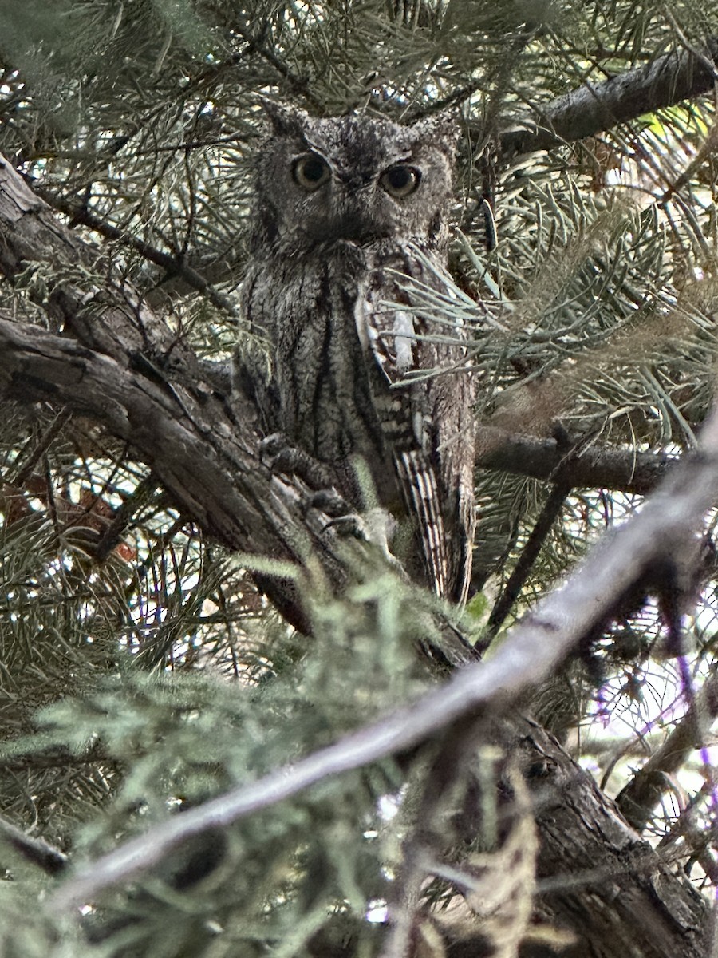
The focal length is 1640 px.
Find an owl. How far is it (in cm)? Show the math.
Position in the image: (365, 322)
Endpoints: (320, 120), (439, 595)
Apparent span = √((439 - 320)² + (595 - 120)²) = 490 px
Real span ≈ 20.8 cm
Distance from the camera = focal length × real span / apparent span = 1640 × 20.8 / 490 = 69.6 cm
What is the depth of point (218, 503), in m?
0.560
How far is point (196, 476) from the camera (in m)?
0.557
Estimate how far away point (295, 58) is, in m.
0.682
